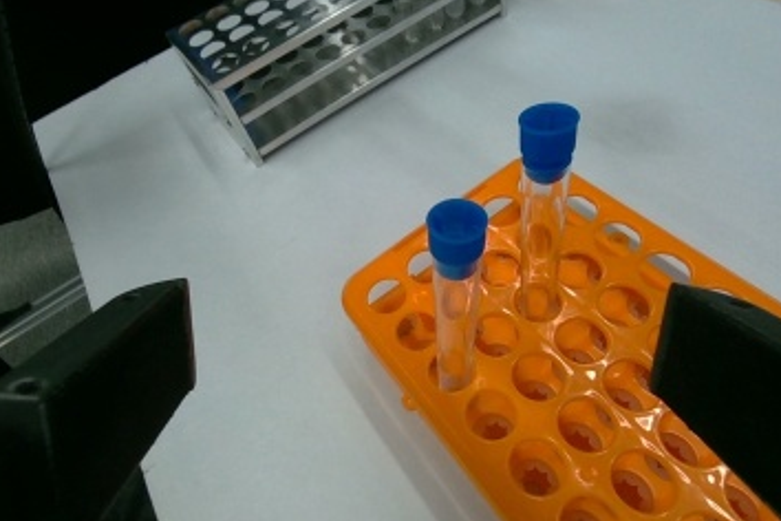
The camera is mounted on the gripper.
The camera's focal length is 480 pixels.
Operator: Which side of the image would the metal rack near [285, 54] move toward on its way to the orange rack near [572, 447], the left or the right?
Robot: right
Operator: What depth direction, closer to the camera or farther from it, takes the metal rack near [285, 54] to the orange rack near [572, 447]?
Robot: closer
Operator: Where is the metal rack near [285, 54] relative to the blue cap near [455, 219] in the image, left or right?
Robot: left
Operator: Would a finger opening of 3.2 centimetres be too small for the blue cap near [455, 219]? (yes/no)
Robot: no
Operator: As the frame is displayed, does the blue cap near [455, 219] sit down or up from the metal rack near [285, 54]?
Robot: down
Operator: Toward the blue cap near [455, 219]: does the metal rack near [285, 54] go closer to the camera or farther from the camera?
Robot: closer
